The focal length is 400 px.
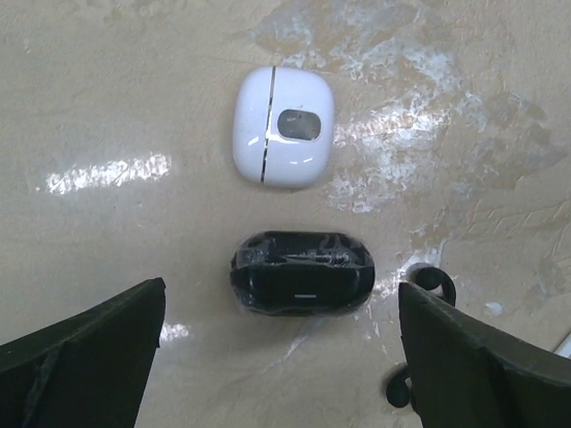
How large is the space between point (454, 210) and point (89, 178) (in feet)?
0.595

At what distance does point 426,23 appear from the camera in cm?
20.2

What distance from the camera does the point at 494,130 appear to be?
206mm

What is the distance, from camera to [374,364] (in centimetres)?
20.5

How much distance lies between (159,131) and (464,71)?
0.156 m

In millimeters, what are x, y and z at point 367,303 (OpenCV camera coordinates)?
(42, 46, 204)

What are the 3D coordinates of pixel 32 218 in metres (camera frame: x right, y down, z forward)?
(-0.119, 0.002, 0.193)

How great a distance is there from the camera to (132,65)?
193 millimetres

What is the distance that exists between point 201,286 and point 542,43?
0.709 feet

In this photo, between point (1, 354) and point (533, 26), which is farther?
point (533, 26)

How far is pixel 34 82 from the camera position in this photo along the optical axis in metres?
0.191

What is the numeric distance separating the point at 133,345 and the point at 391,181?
0.141 meters

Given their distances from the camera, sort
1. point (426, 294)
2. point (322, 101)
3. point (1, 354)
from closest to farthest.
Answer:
point (1, 354)
point (426, 294)
point (322, 101)

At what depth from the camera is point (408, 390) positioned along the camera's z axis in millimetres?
201

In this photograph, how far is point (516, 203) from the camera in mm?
208

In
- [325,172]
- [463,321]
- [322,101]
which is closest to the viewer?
[463,321]

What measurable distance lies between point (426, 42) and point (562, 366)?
174 mm

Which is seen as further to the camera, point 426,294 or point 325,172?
point 325,172

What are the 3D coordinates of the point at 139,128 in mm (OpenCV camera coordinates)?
(-69, -40, 195)

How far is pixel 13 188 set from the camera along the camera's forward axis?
192 mm

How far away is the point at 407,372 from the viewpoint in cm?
20.2

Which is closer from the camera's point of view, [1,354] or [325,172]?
[1,354]

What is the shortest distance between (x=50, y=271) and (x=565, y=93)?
27.6 cm
